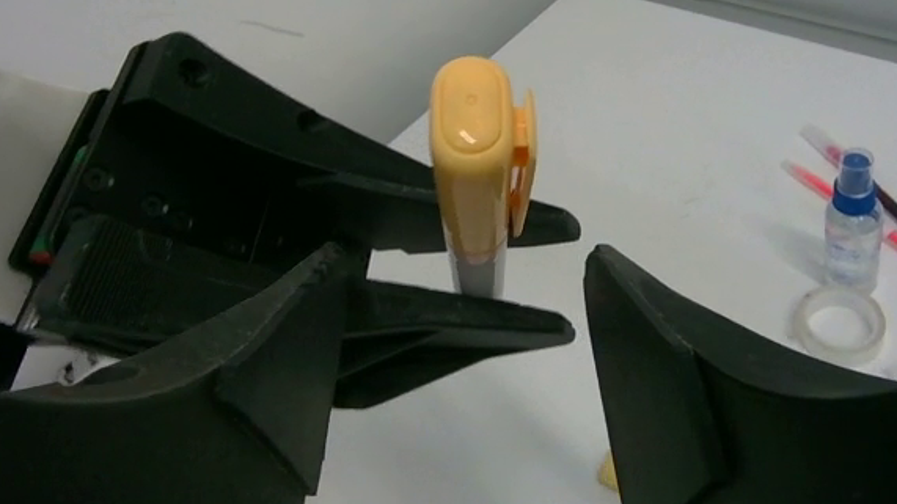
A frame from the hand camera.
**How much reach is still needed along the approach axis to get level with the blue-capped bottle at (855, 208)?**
Approx. 13.7cm.

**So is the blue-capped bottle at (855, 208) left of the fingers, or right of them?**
Right.

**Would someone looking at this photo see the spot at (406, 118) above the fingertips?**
Yes.

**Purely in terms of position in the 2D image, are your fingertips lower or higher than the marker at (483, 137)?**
Lower.

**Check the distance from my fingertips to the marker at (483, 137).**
Approx. 5.6cm.

